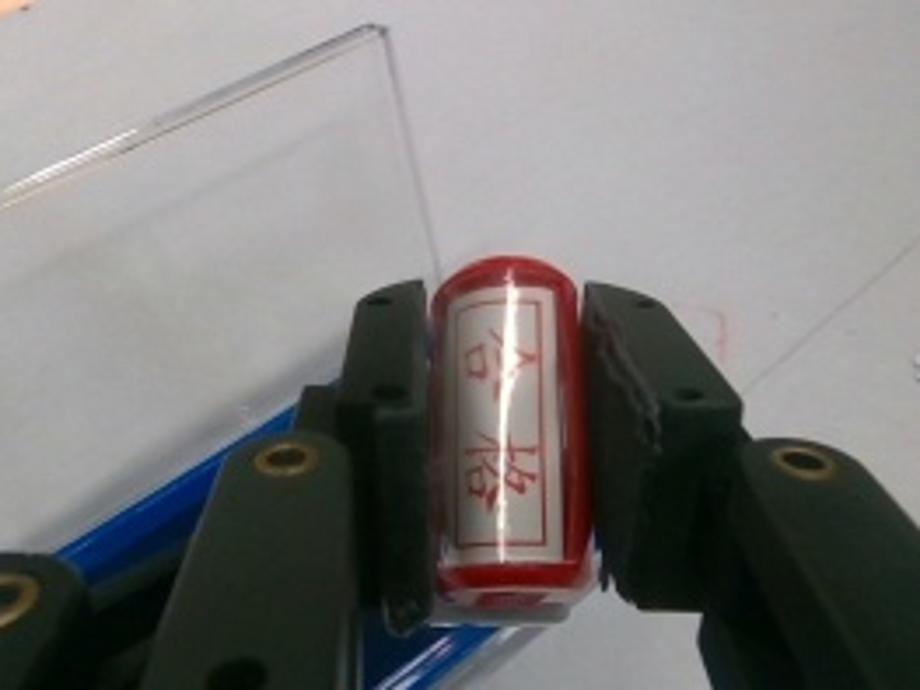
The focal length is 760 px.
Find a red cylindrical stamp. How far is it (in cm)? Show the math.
Position in the image: (505, 306)
Endpoints: (503, 257), (516, 610)
Apparent span = sqrt((516 - 503)^2 + (610 - 257)^2) = 353 px
Actual span ≈ 4.9 cm
Distance from the camera = focal length * actual span / apparent span = 760 * 4.9 / 353 = 10.5 cm
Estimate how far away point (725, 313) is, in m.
0.255
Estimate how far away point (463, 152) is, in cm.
28.0
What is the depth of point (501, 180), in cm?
27.6
